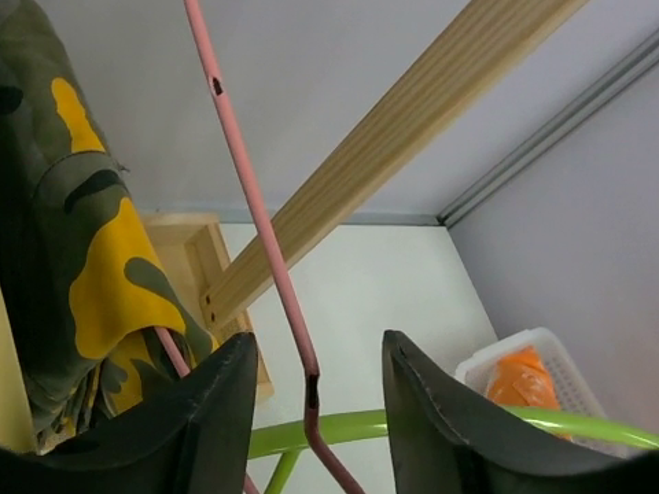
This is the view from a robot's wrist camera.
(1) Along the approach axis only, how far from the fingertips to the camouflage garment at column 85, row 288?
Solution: roughly 2.3 inches
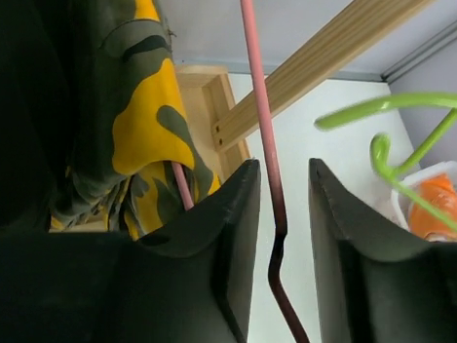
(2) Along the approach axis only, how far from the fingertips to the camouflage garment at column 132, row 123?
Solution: roughly 2.3 inches
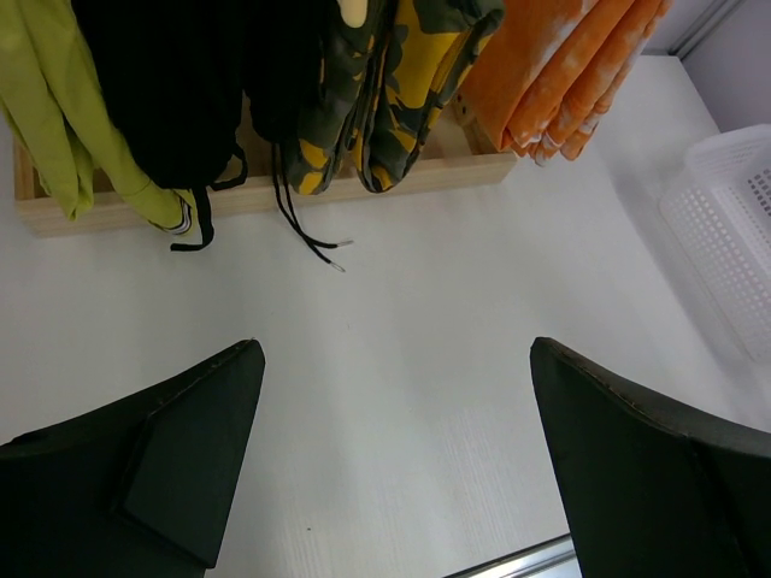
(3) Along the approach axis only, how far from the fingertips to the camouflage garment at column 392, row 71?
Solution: roughly 10.6 inches
